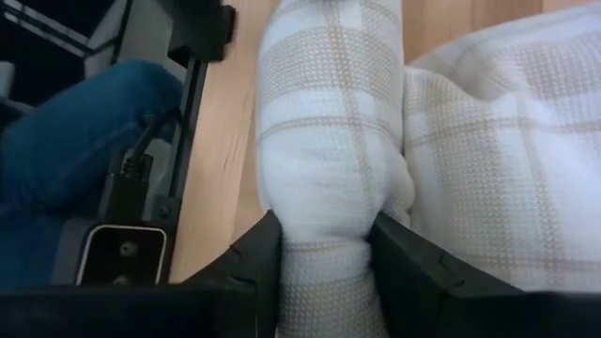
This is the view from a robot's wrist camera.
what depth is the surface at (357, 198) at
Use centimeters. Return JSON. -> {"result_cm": 8.9}
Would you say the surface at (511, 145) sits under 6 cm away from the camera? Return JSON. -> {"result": false}
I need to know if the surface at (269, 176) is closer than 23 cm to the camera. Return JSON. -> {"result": true}
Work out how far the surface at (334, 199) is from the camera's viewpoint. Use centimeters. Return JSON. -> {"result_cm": 8.9}
